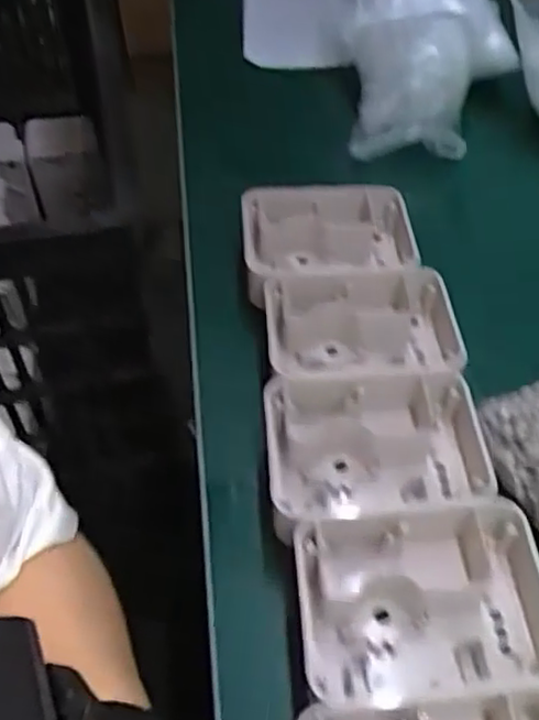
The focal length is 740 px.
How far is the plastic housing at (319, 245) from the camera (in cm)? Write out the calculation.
Edges: (242, 246), (417, 246)
Actual span: about 13.5 cm
Span in pixels = 417 - 242 = 175 px
Distance from the camera = focal length * actual span / span in pixels = 740 * 13.5 / 175 = 57.1 cm
